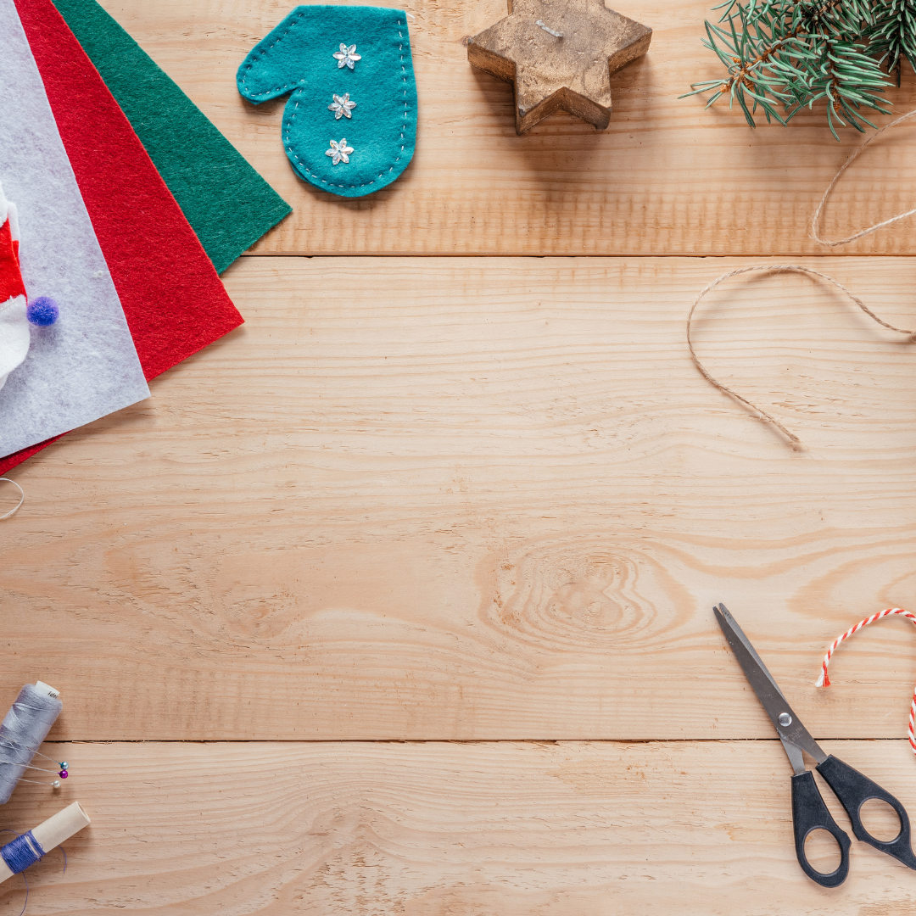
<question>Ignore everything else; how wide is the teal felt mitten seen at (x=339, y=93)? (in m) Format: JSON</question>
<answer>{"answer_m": 0.09}</answer>
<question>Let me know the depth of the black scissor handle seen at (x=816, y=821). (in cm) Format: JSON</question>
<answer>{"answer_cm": 48}</answer>
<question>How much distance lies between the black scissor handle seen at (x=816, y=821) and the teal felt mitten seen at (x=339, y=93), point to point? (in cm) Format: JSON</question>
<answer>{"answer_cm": 45}</answer>
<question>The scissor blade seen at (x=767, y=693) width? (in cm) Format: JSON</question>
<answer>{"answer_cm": 1}</answer>
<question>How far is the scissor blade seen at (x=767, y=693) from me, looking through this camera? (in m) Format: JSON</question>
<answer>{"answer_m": 0.48}</answer>
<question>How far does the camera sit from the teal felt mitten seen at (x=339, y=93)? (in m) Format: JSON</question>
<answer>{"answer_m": 0.51}</answer>
